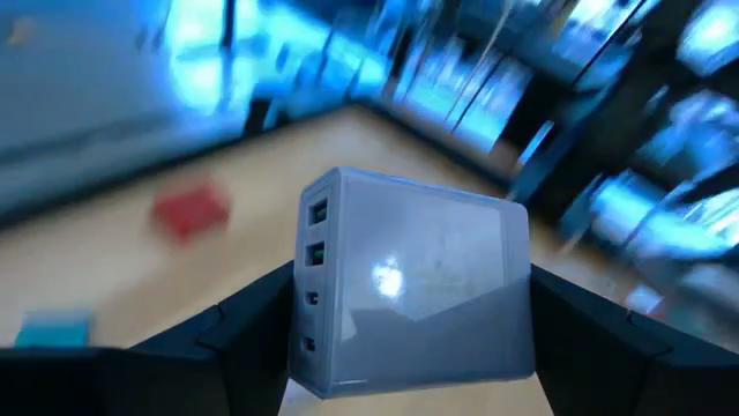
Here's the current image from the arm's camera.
Under the rule 'ignore the white power adapter unless it is the farther of it and the red block @ x=191, y=209 from the lens', is the white power adapter ignored?
[A] no [B] yes
B
Advising a photographer using on-camera flash on two matching objects: which risks being underexposed, the red block @ x=191, y=209 or the white power adapter?
[A] the white power adapter [B] the red block
B
To keep a tool well away from the red block @ x=191, y=209, on which side of the white power adapter should it wait, right or left in the image?
[A] left [B] right
B
If pixels are streamed from the bottom row upward, does the white power adapter arrive after the red block @ x=191, y=209?
[A] no [B] yes
A
If the white power adapter started tipping sideways toward the red block @ x=191, y=209, which side of the white power adapter, right or left as the camera sees it, would need a brace?
[A] left [B] right
A
If each object's y is its pixel distance from the top edge of the image, which is farther from zero, the red block @ x=191, y=209 or the white power adapter?
[A] the red block [B] the white power adapter
B
